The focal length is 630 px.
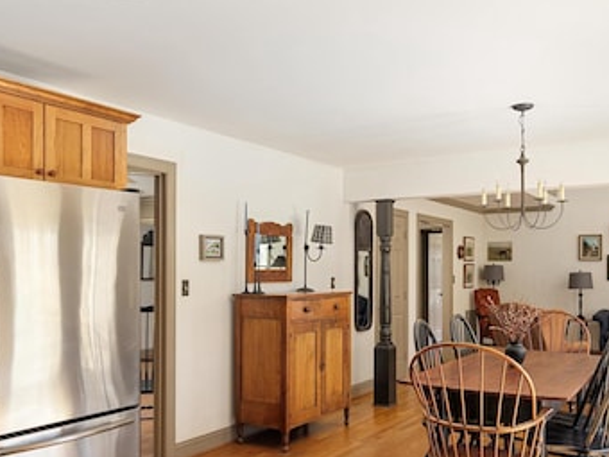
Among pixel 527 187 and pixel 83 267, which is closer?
pixel 83 267

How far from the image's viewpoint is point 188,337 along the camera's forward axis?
4.51 meters

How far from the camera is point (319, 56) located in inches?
124

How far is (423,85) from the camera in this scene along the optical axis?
3607 mm

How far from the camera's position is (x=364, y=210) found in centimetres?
667

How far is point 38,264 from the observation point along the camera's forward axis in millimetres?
2677

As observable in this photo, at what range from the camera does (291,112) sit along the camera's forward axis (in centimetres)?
418

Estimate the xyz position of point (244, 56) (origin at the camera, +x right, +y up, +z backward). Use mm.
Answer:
(-292, 835, -3138)

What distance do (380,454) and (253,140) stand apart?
8.52ft

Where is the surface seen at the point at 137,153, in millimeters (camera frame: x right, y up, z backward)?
(-1086, 482, -4137)

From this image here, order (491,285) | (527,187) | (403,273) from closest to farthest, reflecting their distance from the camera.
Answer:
(527,187) → (403,273) → (491,285)

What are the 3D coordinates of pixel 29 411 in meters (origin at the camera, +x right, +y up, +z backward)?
(-1.15, -0.77, -2.61)

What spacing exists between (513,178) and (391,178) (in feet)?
3.90

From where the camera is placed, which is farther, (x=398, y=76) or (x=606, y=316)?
(x=606, y=316)

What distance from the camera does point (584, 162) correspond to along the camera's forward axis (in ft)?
16.8

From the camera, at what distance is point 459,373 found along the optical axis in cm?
312

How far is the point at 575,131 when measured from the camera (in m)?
4.72

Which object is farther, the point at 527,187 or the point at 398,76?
the point at 527,187

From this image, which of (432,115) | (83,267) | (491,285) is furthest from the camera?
(491,285)

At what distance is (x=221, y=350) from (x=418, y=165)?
8.32ft

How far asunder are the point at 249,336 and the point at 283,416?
26.2 inches

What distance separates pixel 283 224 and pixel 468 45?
2811 millimetres

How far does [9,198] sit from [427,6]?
185 centimetres
